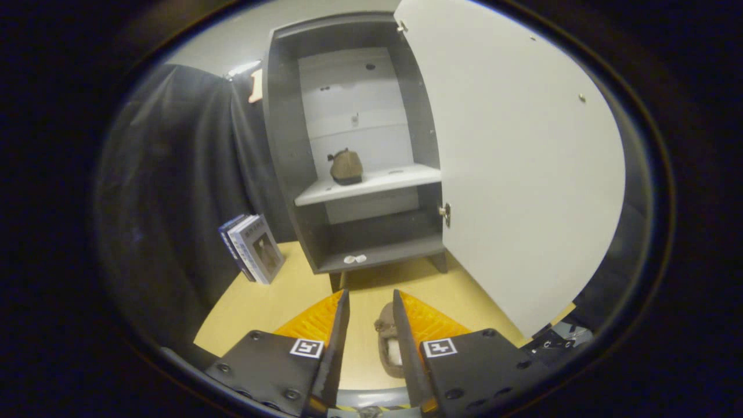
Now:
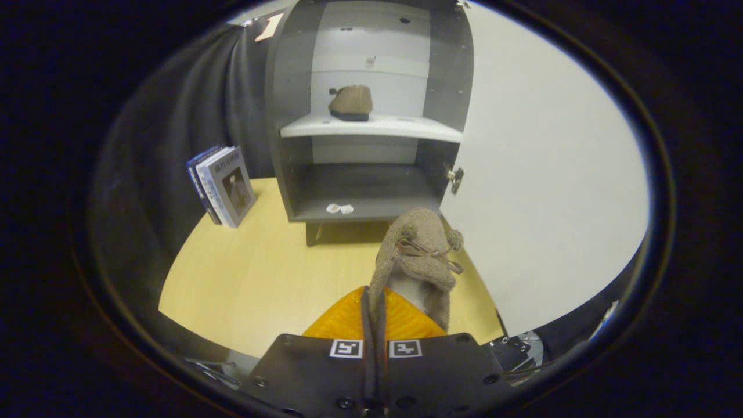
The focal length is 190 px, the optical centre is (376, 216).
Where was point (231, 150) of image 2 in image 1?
[256, 217]
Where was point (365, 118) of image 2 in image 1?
[360, 180]
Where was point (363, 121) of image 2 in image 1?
[359, 182]
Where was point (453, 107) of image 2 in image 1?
[430, 148]
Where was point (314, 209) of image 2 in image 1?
[333, 262]
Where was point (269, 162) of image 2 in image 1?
[290, 225]
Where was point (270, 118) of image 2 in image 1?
[283, 188]
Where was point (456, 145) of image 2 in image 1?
[439, 184]
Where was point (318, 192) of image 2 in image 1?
[336, 248]
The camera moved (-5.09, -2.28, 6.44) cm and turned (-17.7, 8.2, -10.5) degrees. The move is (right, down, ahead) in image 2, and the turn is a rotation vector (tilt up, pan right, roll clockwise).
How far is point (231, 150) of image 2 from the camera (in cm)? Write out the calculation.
In image 1: (256, 217)
Lens distortion: too large to triangulate
Depth: about 41.6 cm
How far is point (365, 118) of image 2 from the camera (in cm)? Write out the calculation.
In image 1: (360, 180)
Lens distortion: too large to triangulate
Depth: about 29.8 cm
